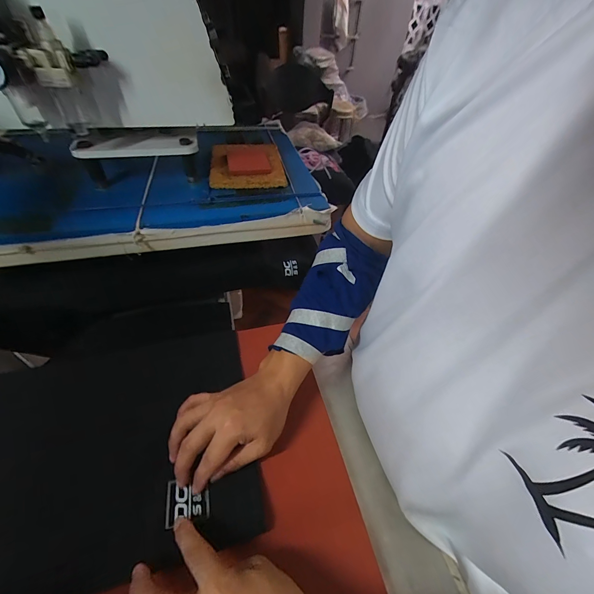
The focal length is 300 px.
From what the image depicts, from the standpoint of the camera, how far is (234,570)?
24.0 centimetres

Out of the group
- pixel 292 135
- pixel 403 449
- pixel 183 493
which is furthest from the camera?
pixel 292 135

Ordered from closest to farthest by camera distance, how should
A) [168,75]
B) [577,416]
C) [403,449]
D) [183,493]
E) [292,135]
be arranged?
[577,416] → [403,449] → [183,493] → [168,75] → [292,135]

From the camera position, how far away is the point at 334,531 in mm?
307

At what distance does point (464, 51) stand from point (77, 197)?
546 mm

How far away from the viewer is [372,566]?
0.943 ft

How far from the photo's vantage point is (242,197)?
0.512m

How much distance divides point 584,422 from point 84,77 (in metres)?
0.591

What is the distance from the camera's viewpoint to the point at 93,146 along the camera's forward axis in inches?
18.23

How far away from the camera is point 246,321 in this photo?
5.312ft

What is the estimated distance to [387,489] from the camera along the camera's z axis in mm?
352

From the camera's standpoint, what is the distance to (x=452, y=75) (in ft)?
0.608

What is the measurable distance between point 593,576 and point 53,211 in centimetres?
63.8

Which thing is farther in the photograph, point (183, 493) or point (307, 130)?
point (307, 130)

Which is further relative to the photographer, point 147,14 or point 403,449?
point 147,14

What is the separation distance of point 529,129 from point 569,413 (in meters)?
0.139

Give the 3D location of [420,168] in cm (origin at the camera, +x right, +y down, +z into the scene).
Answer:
(8.9, -9.3, 21.3)

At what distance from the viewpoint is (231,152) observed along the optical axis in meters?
0.615

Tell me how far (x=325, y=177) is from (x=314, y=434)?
127.2 centimetres

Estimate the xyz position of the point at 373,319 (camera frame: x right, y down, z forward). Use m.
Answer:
(0.081, 0.024, 0.310)

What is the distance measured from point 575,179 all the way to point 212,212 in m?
0.446

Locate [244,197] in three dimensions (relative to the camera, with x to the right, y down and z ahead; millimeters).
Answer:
(-92, -175, 516)

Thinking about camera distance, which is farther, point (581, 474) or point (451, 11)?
point (451, 11)
